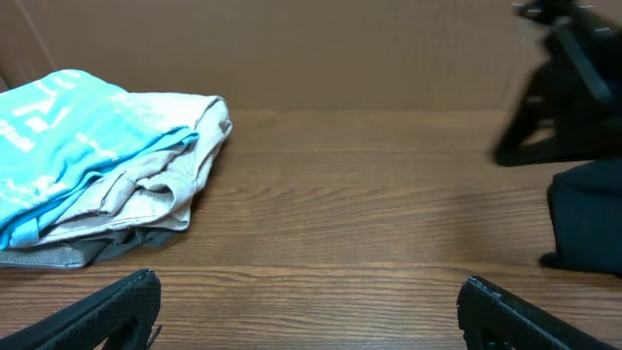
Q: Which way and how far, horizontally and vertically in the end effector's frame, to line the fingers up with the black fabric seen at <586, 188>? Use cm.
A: right 34.0 cm, then down 11.2 cm
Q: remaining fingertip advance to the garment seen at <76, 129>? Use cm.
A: 24.2 cm
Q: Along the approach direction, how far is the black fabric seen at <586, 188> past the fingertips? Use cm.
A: 27.2 cm
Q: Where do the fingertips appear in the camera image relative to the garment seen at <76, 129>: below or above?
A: below
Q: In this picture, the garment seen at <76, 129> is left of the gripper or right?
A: left
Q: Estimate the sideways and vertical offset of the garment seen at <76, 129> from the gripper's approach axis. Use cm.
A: left 24.6 cm, then down 2.8 cm
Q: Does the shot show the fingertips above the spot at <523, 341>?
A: yes
